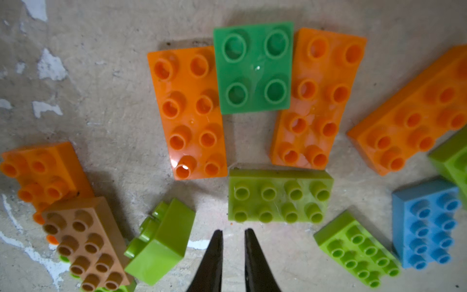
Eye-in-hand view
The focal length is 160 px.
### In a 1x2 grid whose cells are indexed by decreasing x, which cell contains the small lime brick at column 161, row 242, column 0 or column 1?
column 1

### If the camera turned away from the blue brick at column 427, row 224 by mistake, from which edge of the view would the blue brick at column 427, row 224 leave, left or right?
right

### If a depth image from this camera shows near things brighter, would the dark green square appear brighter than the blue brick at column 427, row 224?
yes

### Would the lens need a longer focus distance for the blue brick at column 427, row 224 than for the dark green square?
yes

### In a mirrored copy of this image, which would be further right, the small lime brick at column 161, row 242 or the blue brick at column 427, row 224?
the small lime brick

